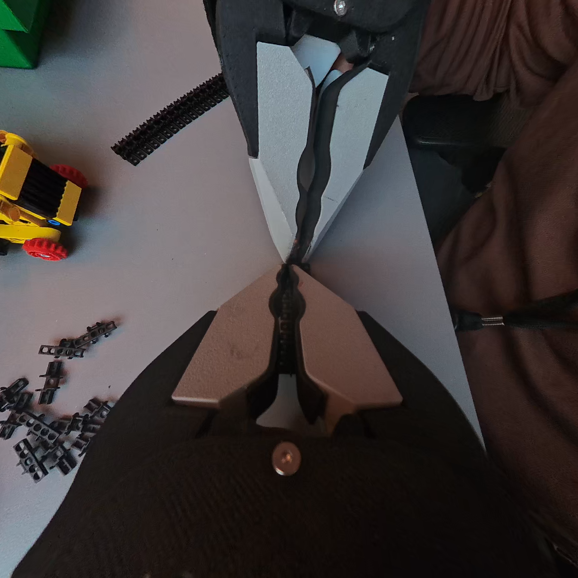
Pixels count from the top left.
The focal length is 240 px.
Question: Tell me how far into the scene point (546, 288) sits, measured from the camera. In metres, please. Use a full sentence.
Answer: Seen from the camera, point (546, 288) lies at a depth of 0.175 m.

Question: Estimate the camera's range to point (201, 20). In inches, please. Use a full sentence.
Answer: The distance between the lens and point (201, 20) is 8.3 in.

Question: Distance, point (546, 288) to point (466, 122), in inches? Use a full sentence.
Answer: distance from point (546, 288) to point (466, 122) is roughly 8.7 in

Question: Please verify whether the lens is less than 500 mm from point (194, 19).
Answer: Yes

